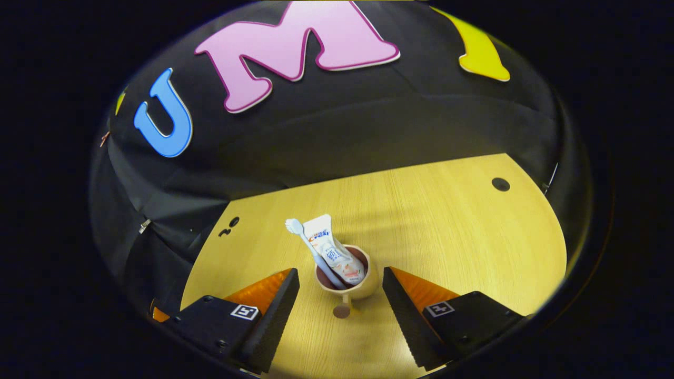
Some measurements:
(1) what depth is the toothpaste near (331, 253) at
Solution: About 18.7 centimetres.
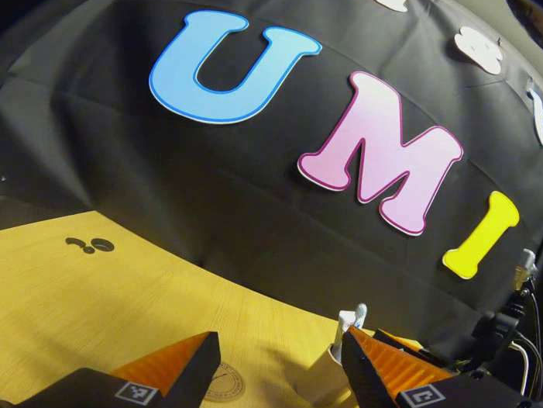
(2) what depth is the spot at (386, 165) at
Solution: About 48.6 centimetres.
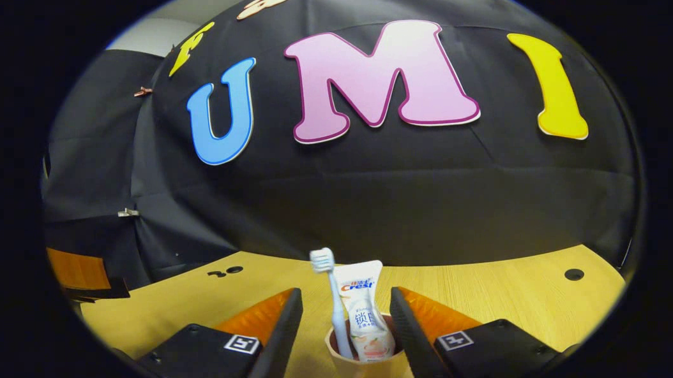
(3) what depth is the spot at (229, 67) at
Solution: About 43.7 centimetres.
